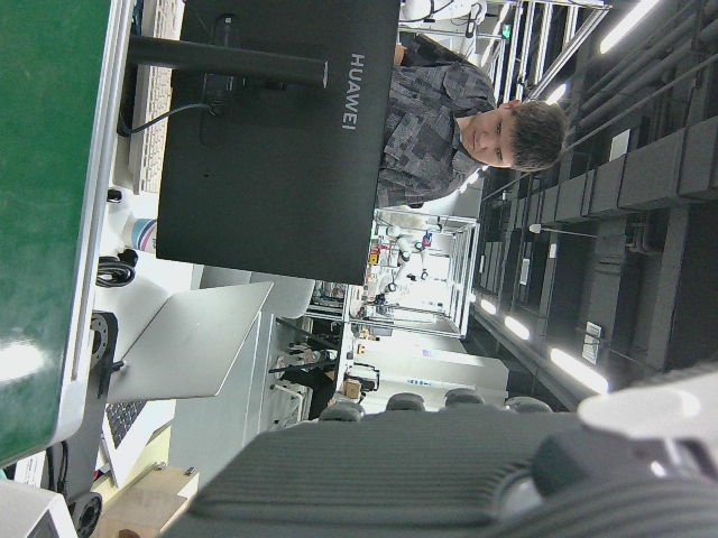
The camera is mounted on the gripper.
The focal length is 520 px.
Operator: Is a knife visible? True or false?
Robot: False.
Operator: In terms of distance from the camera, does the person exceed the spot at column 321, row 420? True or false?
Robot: True.
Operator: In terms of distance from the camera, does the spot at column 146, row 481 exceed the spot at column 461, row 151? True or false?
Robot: False.
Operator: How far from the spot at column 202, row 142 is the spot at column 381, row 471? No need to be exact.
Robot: 29 inches.
